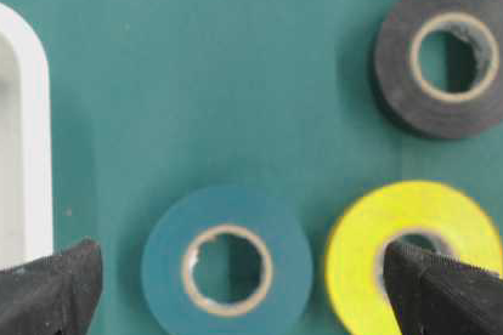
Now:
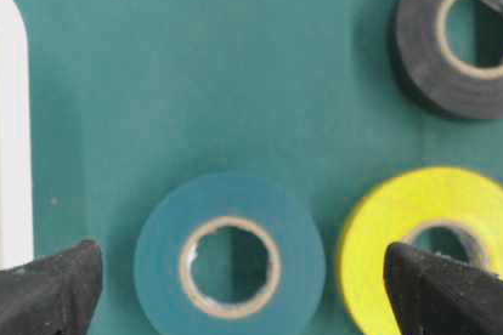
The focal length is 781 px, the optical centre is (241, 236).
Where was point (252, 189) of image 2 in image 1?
[247, 201]
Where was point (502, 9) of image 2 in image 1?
[470, 40]
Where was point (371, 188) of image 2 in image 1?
[354, 201]
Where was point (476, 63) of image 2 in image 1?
[447, 89]
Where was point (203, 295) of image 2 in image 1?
[204, 295]
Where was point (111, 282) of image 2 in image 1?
[120, 285]
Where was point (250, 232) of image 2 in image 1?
[246, 239]
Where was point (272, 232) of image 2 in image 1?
[265, 239]
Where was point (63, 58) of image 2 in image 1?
[79, 85]
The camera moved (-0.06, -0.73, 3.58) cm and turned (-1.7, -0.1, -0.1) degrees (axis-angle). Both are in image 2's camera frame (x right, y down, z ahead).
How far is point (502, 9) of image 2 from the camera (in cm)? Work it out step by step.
Match in image 1: (470, 40)
Lens distortion: small
Corrected for the turn = (470, 40) rotated by (1.7, 0.1, 0.1) degrees = (474, 15)
Disparity in x = 474 - 502 = -28 px
Pixels from centre = 474 - 241 = 233 px
Depth = (focal length · move right - pixels from centre · move ahead) / disparity = (781 · (-0.06) - 233 · 3.58) / (-28) = (-46.86 - 834.14) / (-28) = -881 / (-28) = 31.5 cm
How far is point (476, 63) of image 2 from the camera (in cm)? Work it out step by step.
Match in image 1: (447, 89)
Lens distortion: small
Corrected for the turn = (447, 89) rotated by (1.7, 0.1, 0.1) degrees = (450, 65)
Disparity in x = 450 - 476 = -26 px
Pixels from centre = 450 - 241 = 209 px
Depth = (focal length · move right - pixels from centre · move ahead) / disparity = (781 · (-0.06) - 209 · 3.58) / (-26) = (-46.86 - 748.22) / (-26) = -795.08 / (-26) = 30.6 cm
